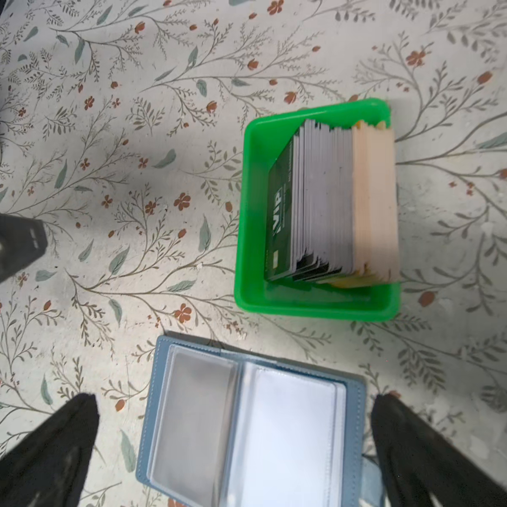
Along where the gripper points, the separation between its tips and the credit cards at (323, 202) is 0.102 metres.
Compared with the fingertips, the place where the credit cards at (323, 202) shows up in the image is higher.
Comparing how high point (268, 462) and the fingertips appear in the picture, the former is lower.
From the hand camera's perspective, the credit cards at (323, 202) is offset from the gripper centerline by 0.033 metres up.
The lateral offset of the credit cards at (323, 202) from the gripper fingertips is 0.055 metres right.
